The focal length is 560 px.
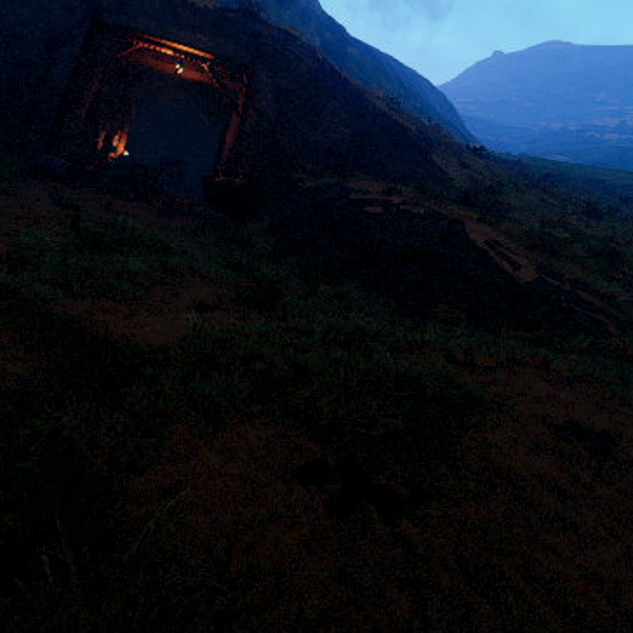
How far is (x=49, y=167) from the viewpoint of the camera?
45.8 ft

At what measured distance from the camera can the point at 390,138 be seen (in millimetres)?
19862

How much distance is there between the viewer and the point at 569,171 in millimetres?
50784

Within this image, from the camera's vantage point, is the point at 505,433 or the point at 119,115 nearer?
the point at 505,433

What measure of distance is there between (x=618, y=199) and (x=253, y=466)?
4183 cm

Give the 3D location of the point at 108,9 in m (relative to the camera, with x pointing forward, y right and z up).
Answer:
(18.22, -7.42, 10.98)

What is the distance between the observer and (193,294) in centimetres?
699

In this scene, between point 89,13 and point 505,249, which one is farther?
point 89,13

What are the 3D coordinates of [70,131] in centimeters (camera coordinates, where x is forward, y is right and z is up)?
(1601, -757, 570)

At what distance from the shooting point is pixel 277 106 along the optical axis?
18778 millimetres

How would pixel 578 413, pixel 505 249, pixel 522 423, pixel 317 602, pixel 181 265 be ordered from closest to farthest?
pixel 317 602, pixel 522 423, pixel 578 413, pixel 181 265, pixel 505 249

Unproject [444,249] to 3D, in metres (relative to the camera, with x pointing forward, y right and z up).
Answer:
(10.91, 2.44, 1.33)

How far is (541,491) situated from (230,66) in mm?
14861

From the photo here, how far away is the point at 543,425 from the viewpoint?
5235 mm

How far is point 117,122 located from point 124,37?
4.93 metres

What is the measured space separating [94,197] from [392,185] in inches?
337

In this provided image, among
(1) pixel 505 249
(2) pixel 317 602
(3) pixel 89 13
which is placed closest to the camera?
(2) pixel 317 602

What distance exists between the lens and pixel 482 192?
18.0 m

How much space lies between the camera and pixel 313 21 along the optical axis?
53.7 meters

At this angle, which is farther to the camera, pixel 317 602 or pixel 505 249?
pixel 505 249

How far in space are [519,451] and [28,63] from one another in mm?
18675

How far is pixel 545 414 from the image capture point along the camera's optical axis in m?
5.57

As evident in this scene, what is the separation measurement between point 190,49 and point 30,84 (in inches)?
218
